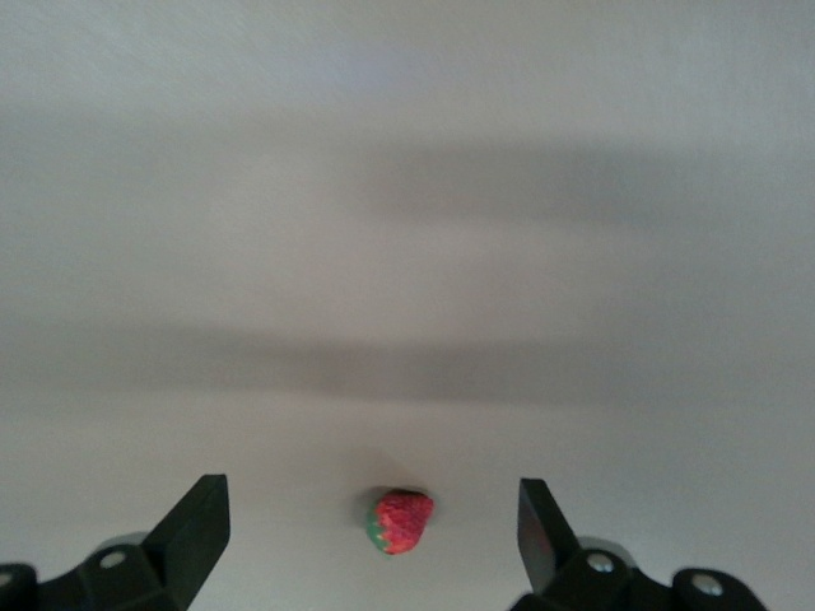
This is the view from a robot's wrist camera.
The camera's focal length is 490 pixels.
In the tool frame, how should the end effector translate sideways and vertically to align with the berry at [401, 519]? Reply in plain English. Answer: To line the gripper up with the berry at [401, 519] in its own frame, it should move 0.3 in to the right and 2.6 in down.
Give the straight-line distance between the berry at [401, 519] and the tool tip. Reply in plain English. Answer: Measured from the fingertips, the berry at [401, 519] is 4.6 in away.
